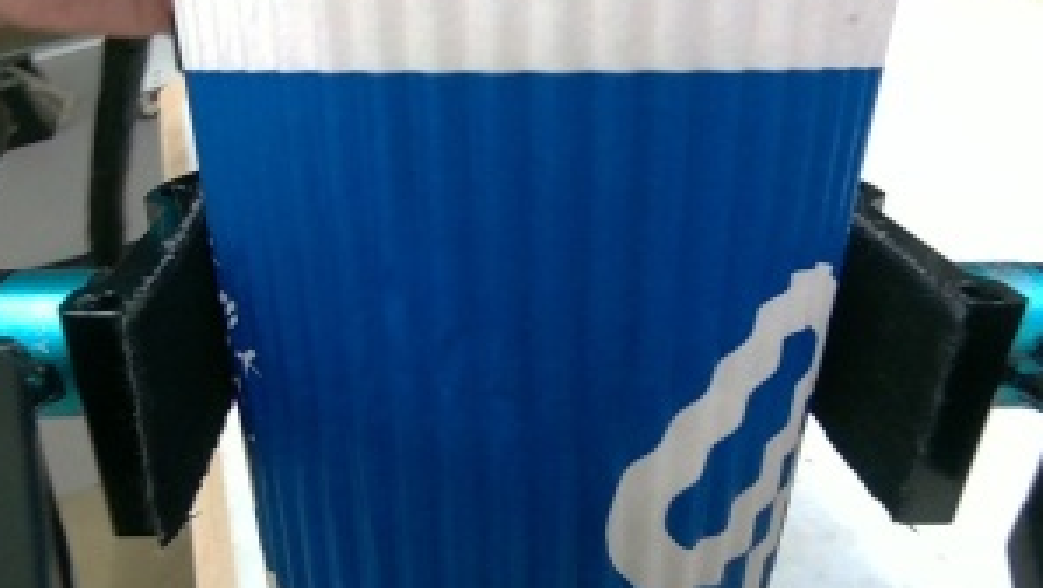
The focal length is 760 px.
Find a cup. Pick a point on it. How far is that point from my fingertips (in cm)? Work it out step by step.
Where the fingertips would meet: pixel (504, 298), depth ≈ 11.2 cm
Cup: pixel (526, 187), depth ≈ 6.0 cm
Ahead = object depth - fingertip depth = 6.0 - 11.2 = -5.2 cm
Right of the fingertips ≈ -0.2 cm
Down from the fingertips ≈ -1.2 cm
Total distance = √(ahead² + right² + down²) = √((-5.2)² + (-0.2)² + (-1.2)²) = 5.3 cm
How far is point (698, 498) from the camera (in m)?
0.07
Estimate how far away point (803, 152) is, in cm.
6.5
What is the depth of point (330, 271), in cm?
6.8
